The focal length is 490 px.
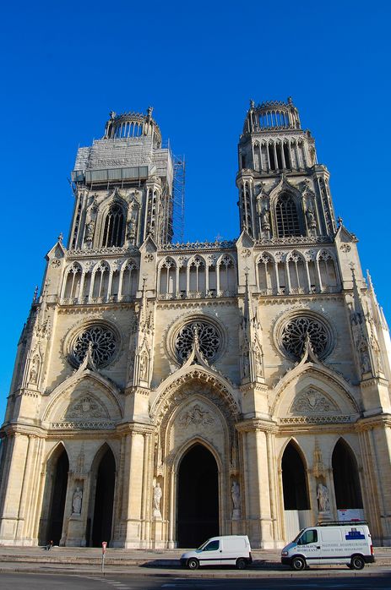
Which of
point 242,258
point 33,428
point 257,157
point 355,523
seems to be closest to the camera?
point 355,523

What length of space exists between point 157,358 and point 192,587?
1899 centimetres

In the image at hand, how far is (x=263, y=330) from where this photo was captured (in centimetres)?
3139

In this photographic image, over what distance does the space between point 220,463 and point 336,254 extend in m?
15.9

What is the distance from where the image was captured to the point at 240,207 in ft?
127

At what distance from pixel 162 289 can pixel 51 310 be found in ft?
25.2

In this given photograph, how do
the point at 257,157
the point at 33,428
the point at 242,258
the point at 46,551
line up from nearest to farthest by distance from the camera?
the point at 46,551, the point at 33,428, the point at 242,258, the point at 257,157

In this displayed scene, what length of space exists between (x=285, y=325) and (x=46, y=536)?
19057mm

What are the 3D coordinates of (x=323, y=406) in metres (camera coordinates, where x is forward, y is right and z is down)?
(28.56, 7.50, 6.53)

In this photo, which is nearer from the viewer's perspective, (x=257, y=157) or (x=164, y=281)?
(x=164, y=281)

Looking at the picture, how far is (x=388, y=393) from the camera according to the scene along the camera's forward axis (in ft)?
92.4

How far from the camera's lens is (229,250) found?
3475cm

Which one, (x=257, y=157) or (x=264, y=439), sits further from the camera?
(x=257, y=157)

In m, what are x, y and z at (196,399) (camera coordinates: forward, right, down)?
(29.92, 0.05, 6.42)

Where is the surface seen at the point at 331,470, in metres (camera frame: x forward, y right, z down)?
(26.78, 7.50, 9.66)

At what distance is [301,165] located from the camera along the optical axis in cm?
4062

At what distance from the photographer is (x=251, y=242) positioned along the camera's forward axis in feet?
113

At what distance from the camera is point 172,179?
49999mm

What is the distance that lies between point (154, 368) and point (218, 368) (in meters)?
4.09

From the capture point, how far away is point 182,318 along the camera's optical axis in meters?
32.4

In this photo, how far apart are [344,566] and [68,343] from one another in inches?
832

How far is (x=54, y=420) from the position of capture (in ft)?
97.1
